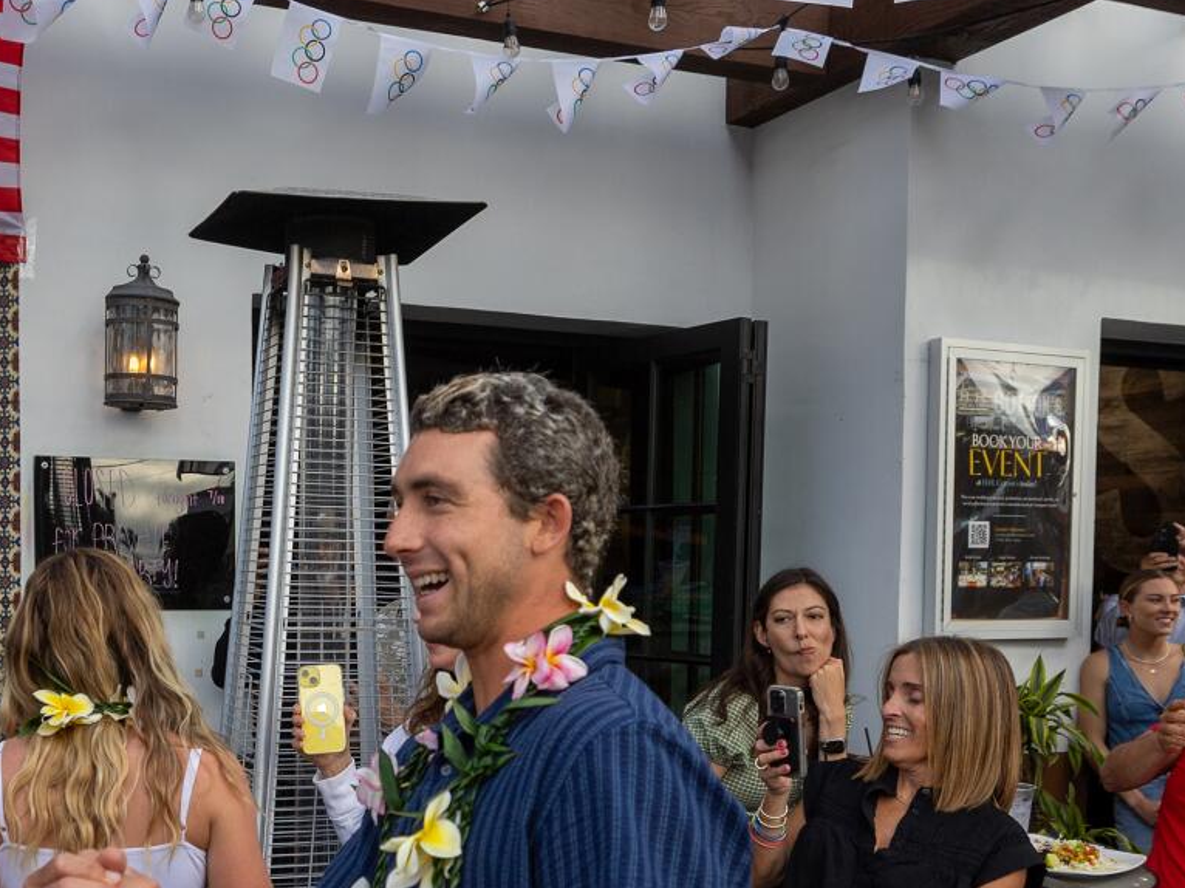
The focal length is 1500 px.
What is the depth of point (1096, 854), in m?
4.096
